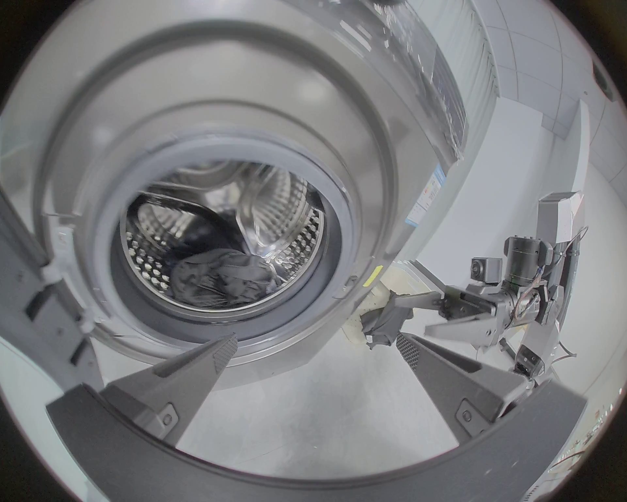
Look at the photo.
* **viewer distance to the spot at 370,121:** 13 centimeters
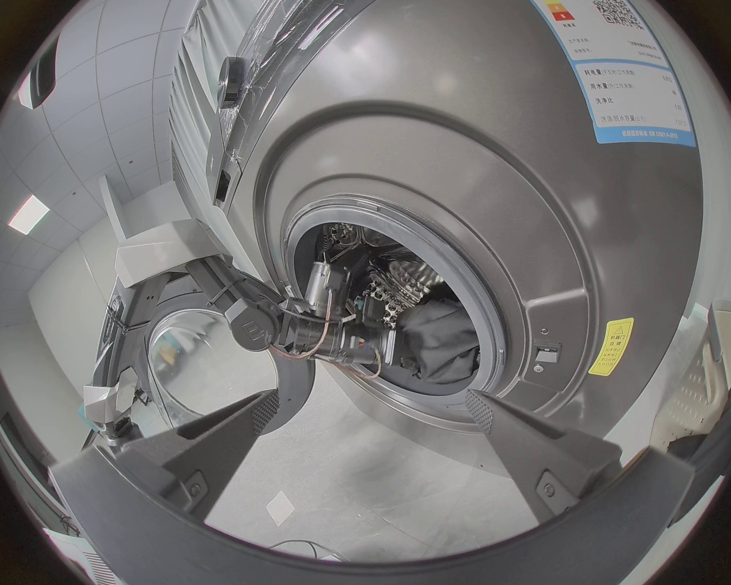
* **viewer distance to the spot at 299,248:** 26 centimeters
